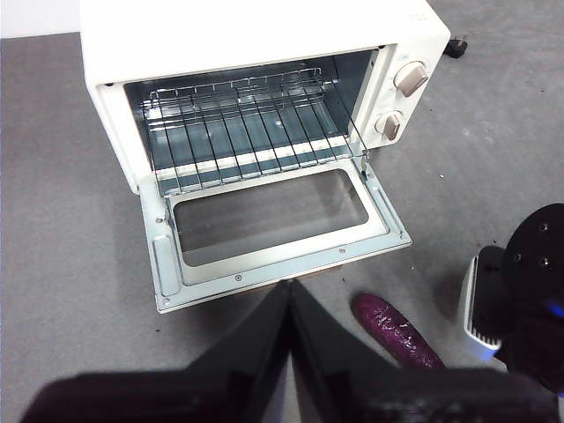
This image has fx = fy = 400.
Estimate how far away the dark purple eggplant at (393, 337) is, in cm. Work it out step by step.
Real span ≈ 3.9 cm
Edge pixels: (384, 347), (409, 322)
Span in pixels = √((409 - 384)² + (347 - 322)²) = 35 px
Depth = focal length · real span / span in pixels = 400 · 3.9 / 35 = 44.6 cm
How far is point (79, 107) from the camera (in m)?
0.592
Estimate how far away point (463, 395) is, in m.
0.052
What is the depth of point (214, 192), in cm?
48.7
